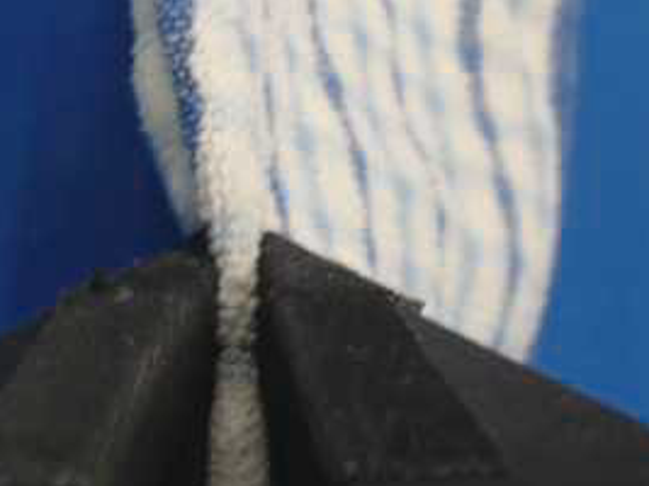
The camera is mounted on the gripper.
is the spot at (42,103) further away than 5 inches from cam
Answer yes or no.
yes

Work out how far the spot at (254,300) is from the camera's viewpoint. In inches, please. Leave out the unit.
5.9

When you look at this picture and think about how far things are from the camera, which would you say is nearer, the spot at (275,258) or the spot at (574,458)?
spot at (574,458)

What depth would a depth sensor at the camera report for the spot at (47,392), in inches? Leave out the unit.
4.3

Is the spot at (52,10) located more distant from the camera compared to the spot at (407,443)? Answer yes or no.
yes

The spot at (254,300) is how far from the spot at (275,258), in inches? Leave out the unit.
0.2

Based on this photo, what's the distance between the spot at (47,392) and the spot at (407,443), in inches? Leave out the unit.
1.0

